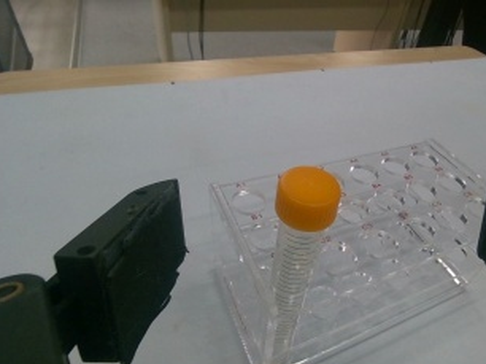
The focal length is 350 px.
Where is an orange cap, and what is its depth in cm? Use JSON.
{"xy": [308, 186], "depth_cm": 11.1}
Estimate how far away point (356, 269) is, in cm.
15.2
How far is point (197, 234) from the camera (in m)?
0.245
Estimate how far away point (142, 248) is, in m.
0.072
